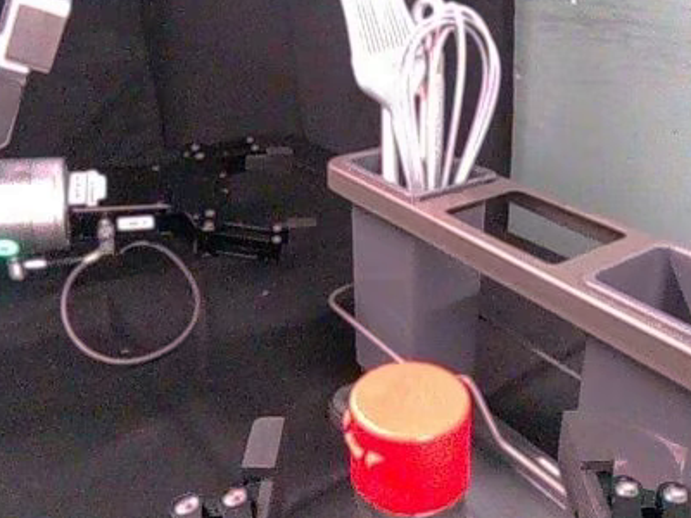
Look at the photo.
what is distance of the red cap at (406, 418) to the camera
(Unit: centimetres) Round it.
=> About 15 centimetres from the camera.
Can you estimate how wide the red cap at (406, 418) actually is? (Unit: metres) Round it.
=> Looks like 0.03 metres.
